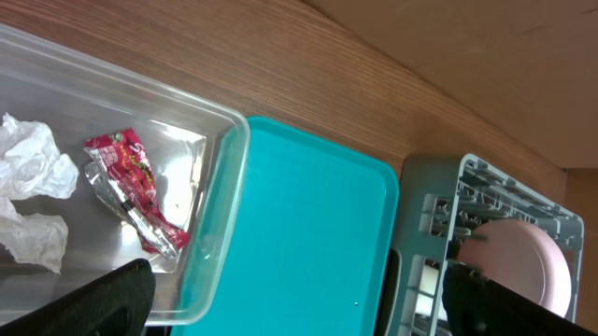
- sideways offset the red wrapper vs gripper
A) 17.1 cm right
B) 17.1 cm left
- B) 17.1 cm left
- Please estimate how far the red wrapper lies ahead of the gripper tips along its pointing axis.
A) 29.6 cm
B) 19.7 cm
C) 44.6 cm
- B) 19.7 cm
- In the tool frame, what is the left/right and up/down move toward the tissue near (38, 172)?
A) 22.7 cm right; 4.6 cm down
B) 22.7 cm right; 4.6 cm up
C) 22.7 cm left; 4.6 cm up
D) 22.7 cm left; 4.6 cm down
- D) 22.7 cm left; 4.6 cm down
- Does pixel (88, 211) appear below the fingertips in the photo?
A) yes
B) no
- B) no
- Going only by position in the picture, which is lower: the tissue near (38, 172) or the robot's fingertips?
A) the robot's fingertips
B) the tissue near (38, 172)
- A) the robot's fingertips
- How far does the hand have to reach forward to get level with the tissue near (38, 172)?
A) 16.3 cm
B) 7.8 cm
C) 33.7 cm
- A) 16.3 cm
